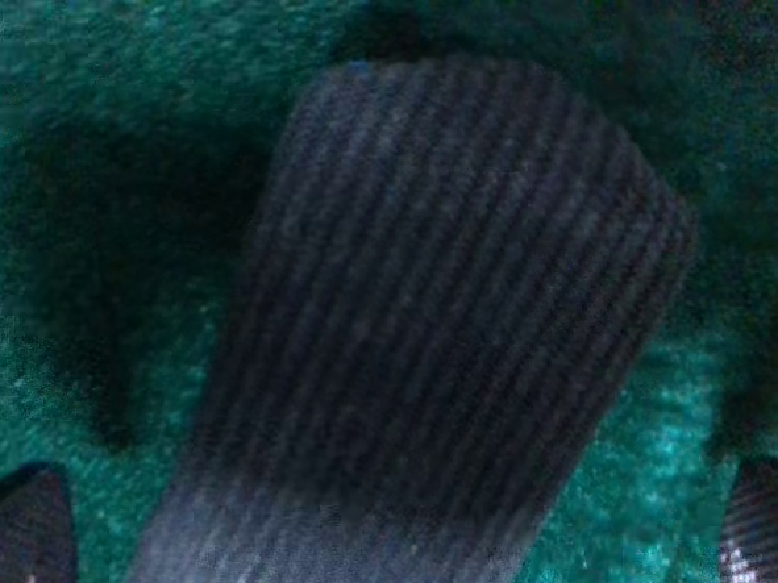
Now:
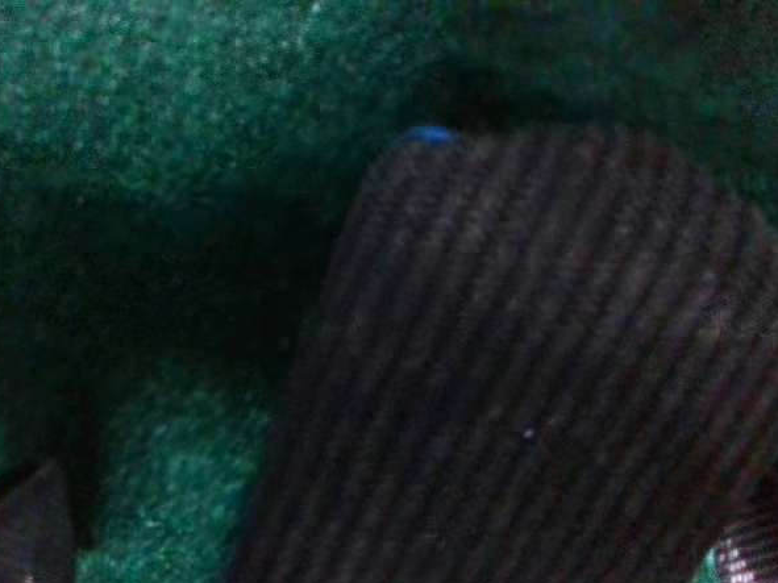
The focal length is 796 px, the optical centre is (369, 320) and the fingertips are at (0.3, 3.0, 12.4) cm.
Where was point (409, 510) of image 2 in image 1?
[335, 387]
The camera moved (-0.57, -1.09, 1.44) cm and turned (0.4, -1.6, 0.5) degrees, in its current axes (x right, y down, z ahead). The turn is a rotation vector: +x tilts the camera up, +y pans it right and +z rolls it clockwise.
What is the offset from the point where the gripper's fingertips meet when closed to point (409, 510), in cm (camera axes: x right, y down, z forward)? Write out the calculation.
Match in image 1: (335, 387)
Lens distortion: small
With the camera's turn undone = (335, 387) rotated by (-0.4, 1.6, -0.5) degrees = (358, 393)
Shift in y = 393 - 510 = -117 px
Pixels from centre = 393 - 320 = 73 px
Depth = (focal length * move down - pixels from centre * move ahead) / shift = (796 * (-1.09) - 73 * 1.44) / (-117) = (-867.64 - 105.12) / (-117) = -972.76 / (-117) = 8.3 cm
Right of the camera = (x - centre x) * depth / focal length = (409 - 369) * 8.3 / 796 = 0.4 cm
Down from the camera = (y - centre y) * depth / focal length = (510 - 320) * 8.3 / 796 = 2.0 cm
Offset = (right, down, depth) - fingertips = (0.4, 2.0, 8.3) - (0.3, 3.0, 12.4) = (0.1, -1.0, -4.1) cm
Between the fingers? no
